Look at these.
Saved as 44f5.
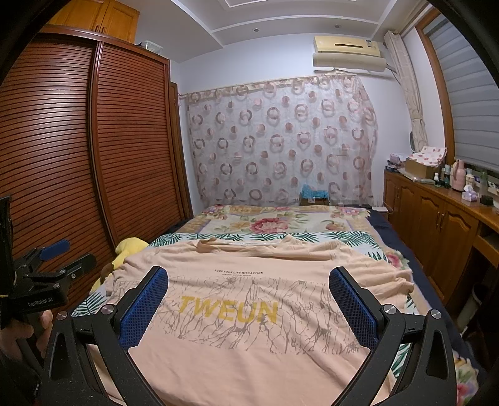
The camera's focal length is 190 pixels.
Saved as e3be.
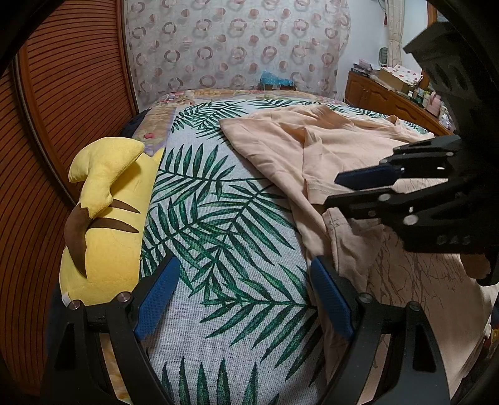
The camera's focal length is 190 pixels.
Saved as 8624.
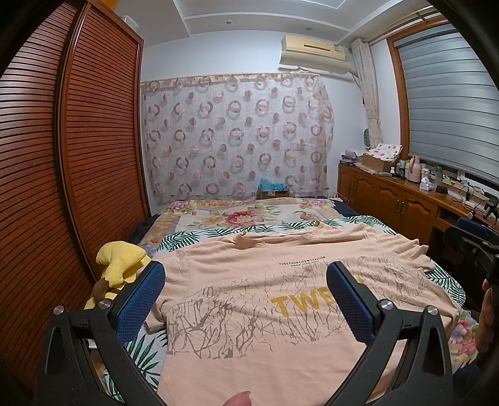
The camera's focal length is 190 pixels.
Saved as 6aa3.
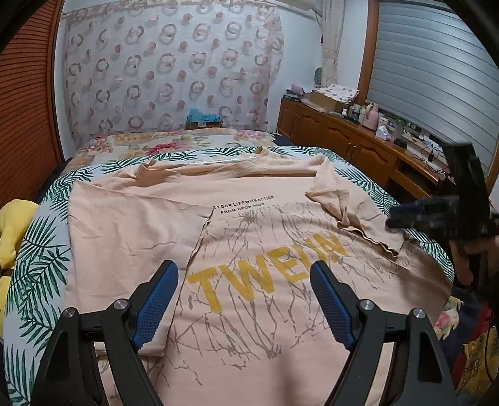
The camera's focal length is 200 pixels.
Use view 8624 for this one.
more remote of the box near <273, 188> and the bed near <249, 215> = box
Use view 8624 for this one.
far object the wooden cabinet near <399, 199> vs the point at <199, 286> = wooden cabinet near <399, 199>
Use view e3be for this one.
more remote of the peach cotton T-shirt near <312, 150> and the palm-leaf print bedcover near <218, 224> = peach cotton T-shirt
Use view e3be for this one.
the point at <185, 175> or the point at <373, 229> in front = point at <373, 229>
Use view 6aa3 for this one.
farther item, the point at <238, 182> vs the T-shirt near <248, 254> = point at <238, 182>
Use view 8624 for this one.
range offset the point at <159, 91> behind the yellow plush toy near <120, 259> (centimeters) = 124
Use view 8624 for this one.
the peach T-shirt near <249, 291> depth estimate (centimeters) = 29
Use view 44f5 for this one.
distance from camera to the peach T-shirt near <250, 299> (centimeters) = 30
